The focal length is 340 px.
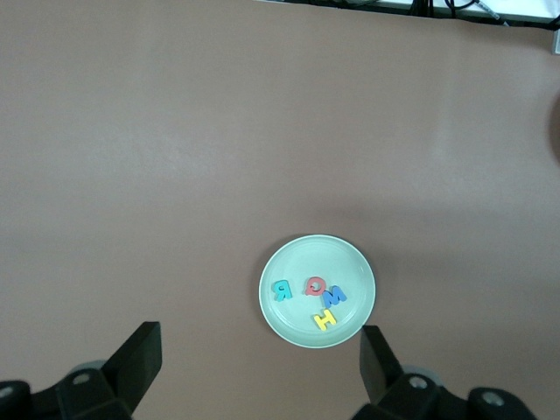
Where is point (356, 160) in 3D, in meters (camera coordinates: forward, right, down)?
(0.592, 0.129, -0.093)

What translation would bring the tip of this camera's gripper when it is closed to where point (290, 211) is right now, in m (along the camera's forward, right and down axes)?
(0.430, 0.025, -0.067)

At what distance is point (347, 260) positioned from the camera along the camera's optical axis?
0.599 metres

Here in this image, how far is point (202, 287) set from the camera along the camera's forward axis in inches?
23.60

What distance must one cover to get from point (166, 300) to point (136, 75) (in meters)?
0.388

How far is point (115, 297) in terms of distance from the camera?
0.594m

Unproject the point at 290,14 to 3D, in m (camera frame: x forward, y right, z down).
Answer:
(0.565, 0.014, -0.335)

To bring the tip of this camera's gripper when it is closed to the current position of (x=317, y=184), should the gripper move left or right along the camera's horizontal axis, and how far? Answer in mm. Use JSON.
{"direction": "right", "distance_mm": 70}

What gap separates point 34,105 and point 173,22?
27.0 centimetres

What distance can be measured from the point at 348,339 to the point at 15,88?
28.11 inches

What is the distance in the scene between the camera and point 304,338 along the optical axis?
1.975 feet

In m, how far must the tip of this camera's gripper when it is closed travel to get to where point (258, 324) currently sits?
0.467

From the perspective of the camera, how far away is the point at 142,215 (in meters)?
0.583

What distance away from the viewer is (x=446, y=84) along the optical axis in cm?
58.7

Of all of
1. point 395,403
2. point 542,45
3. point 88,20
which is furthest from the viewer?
point 542,45

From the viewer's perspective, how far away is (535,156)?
60.6cm

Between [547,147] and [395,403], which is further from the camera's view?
[547,147]

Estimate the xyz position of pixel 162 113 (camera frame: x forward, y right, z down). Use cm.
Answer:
(57.0, -20.3, -17.0)

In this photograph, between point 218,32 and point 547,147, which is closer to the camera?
point 218,32

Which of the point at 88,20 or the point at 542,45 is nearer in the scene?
the point at 88,20

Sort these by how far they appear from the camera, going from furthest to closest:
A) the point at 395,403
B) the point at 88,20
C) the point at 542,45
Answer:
the point at 542,45
the point at 88,20
the point at 395,403

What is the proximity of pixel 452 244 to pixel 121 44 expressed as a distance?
670mm

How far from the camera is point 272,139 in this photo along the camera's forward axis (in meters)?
0.583

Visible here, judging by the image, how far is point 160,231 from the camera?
58.7cm

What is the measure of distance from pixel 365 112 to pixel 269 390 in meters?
0.530

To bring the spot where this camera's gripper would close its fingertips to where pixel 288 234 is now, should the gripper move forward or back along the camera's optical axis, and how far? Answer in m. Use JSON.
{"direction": "forward", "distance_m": 0.434}

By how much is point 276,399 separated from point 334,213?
1.178ft
